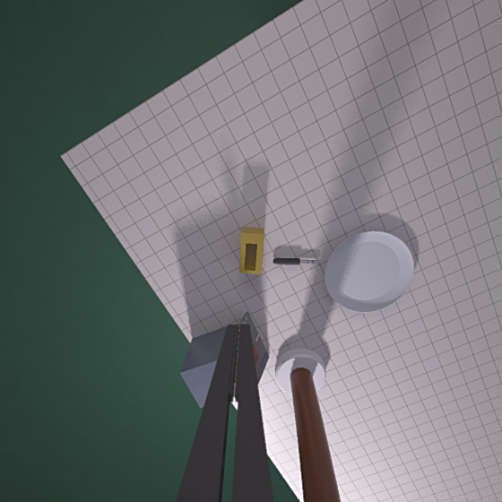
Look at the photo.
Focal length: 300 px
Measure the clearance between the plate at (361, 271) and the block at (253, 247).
101 mm

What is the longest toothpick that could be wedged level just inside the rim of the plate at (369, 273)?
137 mm

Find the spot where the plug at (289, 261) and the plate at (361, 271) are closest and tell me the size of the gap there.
12 mm

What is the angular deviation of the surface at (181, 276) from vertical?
90°

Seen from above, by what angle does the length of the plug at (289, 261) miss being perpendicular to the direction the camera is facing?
1°

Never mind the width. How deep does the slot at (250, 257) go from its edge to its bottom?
19 mm

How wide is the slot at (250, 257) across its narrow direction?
17 mm

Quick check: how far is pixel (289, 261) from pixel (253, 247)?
63 mm

